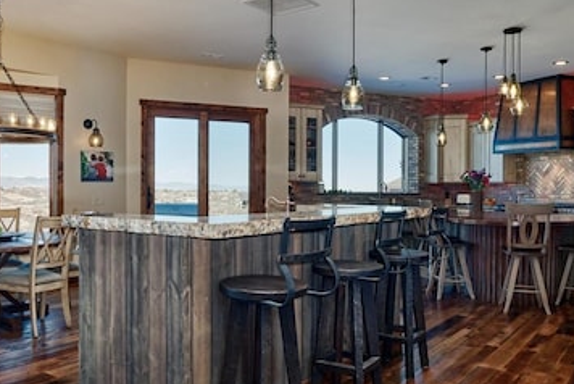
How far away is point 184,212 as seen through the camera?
7.44m

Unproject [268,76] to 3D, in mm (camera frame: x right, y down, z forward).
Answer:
(-107, -657, 3152)

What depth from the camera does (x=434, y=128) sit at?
382 inches

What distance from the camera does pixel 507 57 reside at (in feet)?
22.3

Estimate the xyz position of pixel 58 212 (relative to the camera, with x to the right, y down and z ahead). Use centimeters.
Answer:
(-261, 23, 624)

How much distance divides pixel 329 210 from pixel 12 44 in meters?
4.14

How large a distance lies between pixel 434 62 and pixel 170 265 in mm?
5581

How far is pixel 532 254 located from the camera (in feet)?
16.6

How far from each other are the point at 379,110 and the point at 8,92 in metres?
5.70

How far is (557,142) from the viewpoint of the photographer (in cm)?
775

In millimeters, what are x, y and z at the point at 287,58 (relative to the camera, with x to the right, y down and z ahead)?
(7, -1641, 6826)

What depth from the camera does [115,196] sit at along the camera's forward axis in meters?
6.83

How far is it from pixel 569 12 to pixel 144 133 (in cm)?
486

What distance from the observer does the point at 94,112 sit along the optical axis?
6519mm

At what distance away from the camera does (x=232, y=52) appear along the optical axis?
6551 mm

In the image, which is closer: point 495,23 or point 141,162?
point 495,23

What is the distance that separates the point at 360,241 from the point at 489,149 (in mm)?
6315

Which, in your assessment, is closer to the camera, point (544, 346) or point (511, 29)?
point (544, 346)

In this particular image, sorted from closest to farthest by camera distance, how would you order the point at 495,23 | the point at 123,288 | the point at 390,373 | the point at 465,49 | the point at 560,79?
1. the point at 123,288
2. the point at 390,373
3. the point at 495,23
4. the point at 465,49
5. the point at 560,79

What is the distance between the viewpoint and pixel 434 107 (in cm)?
988

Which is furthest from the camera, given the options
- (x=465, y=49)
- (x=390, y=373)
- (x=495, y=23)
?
(x=465, y=49)

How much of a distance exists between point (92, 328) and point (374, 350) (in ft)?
5.12

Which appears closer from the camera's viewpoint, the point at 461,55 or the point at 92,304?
the point at 92,304
